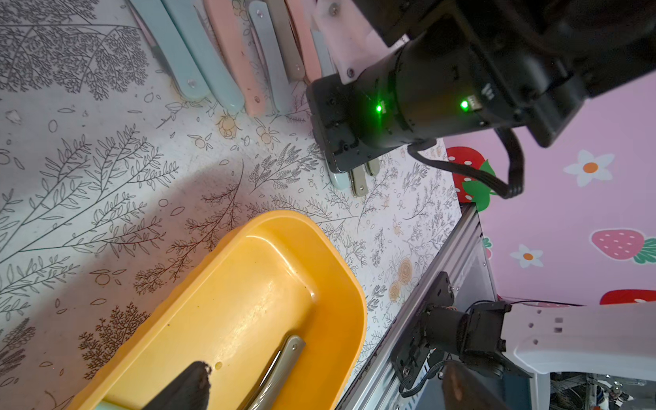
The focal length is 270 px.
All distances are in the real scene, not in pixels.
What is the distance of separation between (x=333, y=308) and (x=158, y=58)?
26.0cm

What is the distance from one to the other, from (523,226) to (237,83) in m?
0.61

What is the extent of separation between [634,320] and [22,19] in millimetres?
524

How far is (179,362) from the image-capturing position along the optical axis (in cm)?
20.7

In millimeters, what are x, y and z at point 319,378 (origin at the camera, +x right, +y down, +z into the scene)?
(-8, 158, 248)

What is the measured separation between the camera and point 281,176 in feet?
0.92

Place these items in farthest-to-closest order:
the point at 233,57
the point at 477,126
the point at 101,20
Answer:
the point at 233,57
the point at 101,20
the point at 477,126

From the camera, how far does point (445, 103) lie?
0.449 feet

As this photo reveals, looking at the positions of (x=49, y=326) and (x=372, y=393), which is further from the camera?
(x=372, y=393)

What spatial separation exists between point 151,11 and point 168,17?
0.036 ft

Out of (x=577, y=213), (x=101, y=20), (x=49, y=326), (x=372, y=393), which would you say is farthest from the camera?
(x=577, y=213)

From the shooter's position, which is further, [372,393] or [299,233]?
[372,393]

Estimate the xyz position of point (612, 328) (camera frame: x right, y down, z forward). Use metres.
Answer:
(0.285, 0.115, 0.253)

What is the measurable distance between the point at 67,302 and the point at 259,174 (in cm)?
16.2

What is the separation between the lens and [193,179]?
0.23 metres

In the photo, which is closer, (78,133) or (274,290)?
(78,133)

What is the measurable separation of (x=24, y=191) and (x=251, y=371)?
207 mm

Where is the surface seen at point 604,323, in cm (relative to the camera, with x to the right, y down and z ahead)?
(28.4, 11.4, 26.0)

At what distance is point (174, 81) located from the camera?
8.66 inches

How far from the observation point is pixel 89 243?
0.590 feet

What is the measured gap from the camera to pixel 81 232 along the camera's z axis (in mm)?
178

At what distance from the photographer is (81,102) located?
0.602 ft

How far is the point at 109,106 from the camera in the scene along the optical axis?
0.633 ft
